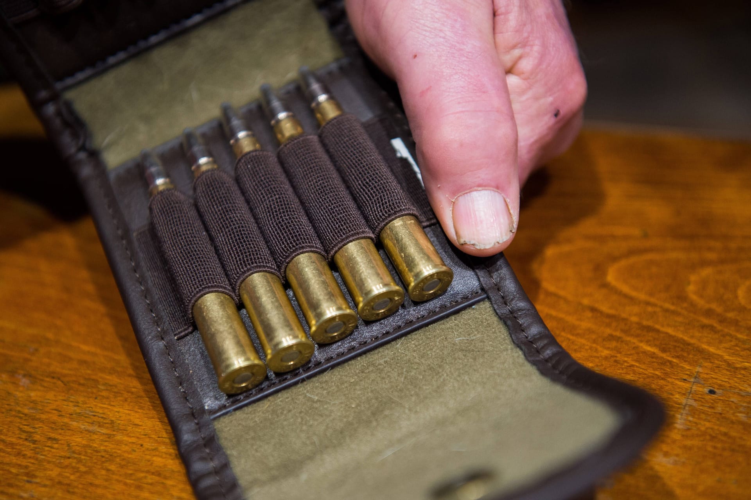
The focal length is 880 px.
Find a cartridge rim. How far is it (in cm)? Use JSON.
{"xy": [291, 356], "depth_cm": 23.9}
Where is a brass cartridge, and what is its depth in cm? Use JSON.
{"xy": [216, 318], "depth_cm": 24.4}
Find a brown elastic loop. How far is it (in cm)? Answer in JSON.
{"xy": [186, 249], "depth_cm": 25.7}
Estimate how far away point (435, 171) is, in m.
0.257
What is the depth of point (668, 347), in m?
0.262
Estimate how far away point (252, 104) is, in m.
0.300
